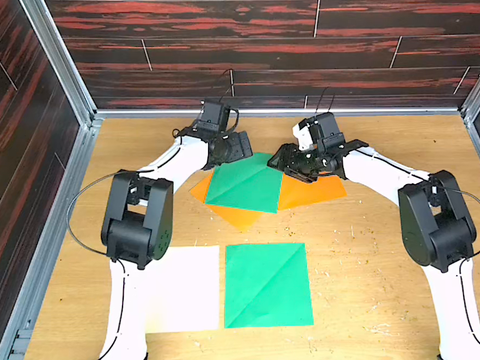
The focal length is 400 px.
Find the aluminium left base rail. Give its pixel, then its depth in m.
(10, 358), 0.822 m
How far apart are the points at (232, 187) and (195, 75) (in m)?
0.341
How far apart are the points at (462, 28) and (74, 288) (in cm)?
113.5
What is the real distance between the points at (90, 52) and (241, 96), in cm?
43.5
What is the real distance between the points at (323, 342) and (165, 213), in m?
0.458
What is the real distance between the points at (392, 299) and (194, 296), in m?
0.436
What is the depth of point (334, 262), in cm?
93.1
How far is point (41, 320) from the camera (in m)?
0.855
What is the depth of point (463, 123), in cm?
122.1
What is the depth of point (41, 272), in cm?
94.7
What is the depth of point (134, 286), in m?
0.615
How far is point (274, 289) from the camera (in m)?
0.892
